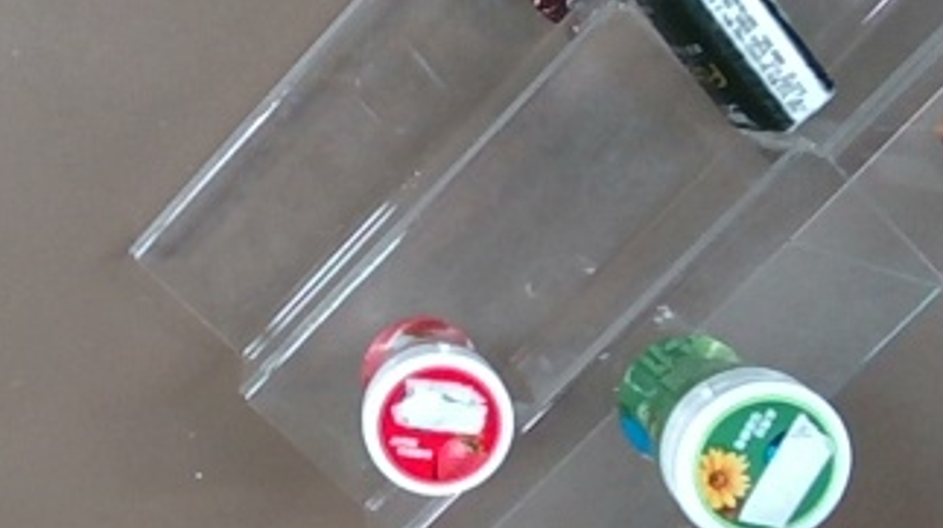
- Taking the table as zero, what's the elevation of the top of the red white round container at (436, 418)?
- About 172 millimeters.
